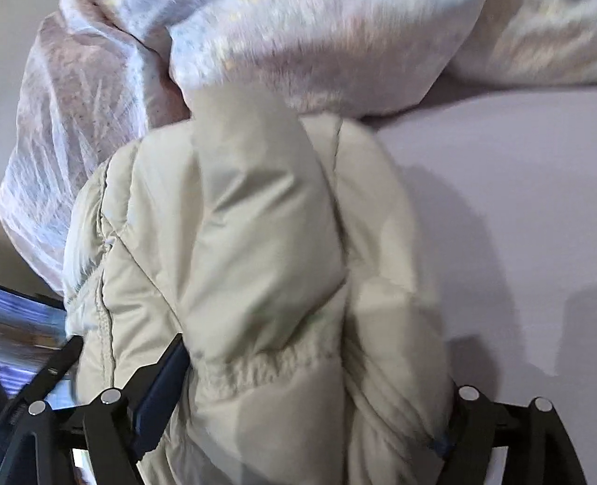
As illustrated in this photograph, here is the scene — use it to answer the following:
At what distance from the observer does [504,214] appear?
0.508 feet

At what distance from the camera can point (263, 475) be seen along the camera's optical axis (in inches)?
2.41

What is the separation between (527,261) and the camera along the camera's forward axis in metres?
0.134

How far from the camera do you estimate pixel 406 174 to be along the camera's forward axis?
0.715 feet

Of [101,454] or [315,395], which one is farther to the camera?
[315,395]

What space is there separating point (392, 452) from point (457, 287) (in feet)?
0.399

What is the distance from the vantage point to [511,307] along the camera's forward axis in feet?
0.435

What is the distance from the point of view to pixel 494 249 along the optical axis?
0.498ft

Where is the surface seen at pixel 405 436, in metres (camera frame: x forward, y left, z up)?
(0.068, -0.033, -0.058)

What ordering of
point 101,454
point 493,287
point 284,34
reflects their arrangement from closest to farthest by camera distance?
point 101,454 < point 493,287 < point 284,34

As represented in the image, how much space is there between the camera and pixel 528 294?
0.128 m

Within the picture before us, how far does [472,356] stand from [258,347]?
0.434ft

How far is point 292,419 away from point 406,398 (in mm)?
33

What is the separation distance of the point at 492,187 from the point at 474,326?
0.321 feet

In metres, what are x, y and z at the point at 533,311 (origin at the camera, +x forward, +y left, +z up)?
(0.123, -0.137, -0.037)

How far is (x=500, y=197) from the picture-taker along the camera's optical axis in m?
0.161

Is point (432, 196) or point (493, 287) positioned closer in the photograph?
point (493, 287)

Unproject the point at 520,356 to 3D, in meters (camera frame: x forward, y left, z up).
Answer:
(0.118, -0.127, -0.062)

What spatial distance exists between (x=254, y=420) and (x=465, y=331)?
13.6 cm

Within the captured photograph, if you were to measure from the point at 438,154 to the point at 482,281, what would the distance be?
4.36 inches

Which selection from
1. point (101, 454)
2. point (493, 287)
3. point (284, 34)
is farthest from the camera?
point (284, 34)

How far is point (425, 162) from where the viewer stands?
213 mm
